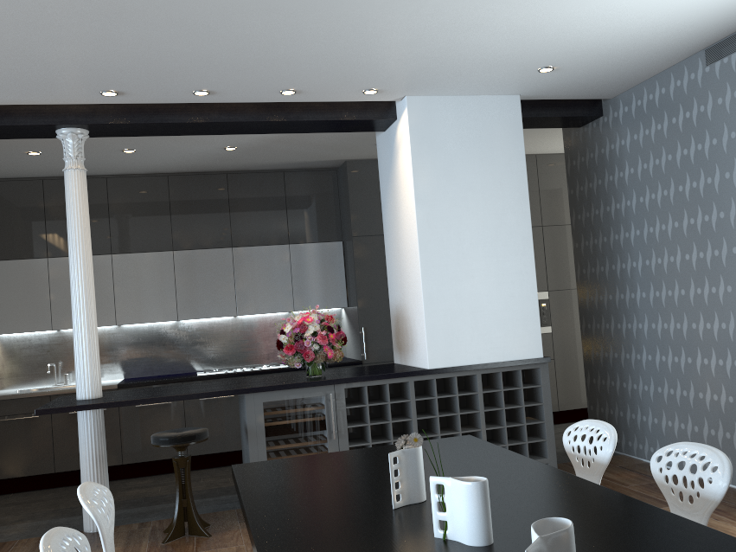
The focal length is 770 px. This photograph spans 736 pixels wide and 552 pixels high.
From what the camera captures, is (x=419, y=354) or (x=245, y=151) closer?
(x=419, y=354)

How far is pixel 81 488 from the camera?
2.86m

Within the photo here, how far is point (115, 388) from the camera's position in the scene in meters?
7.31

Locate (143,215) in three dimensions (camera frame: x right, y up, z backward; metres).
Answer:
(-2.30, 0.62, -7.89)

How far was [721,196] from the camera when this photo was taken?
5.10 metres

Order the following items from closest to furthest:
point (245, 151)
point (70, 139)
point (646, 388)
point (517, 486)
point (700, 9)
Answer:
point (517, 486) → point (700, 9) → point (70, 139) → point (646, 388) → point (245, 151)

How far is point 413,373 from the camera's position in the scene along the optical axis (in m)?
5.66

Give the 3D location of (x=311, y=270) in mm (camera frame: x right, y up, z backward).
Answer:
(-602, 60, -8251)

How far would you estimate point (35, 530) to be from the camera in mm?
5661

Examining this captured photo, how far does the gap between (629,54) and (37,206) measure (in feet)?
18.7

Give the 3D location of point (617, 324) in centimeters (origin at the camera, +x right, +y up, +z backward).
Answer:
(212, -41, -646)

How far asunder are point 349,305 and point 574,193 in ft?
8.78

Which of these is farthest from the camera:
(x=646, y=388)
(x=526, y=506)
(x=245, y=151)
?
(x=245, y=151)

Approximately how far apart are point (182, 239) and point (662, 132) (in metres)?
4.76

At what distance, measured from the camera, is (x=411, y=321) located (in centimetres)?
605

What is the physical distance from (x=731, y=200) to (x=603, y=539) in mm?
3653

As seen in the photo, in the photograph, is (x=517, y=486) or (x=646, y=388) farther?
(x=646, y=388)

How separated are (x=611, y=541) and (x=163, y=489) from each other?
5.41 m

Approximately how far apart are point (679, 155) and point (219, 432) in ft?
15.9

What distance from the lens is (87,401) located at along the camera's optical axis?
5.32 meters

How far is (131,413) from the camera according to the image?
7.35 meters

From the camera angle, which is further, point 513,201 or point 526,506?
point 513,201

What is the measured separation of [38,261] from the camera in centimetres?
764
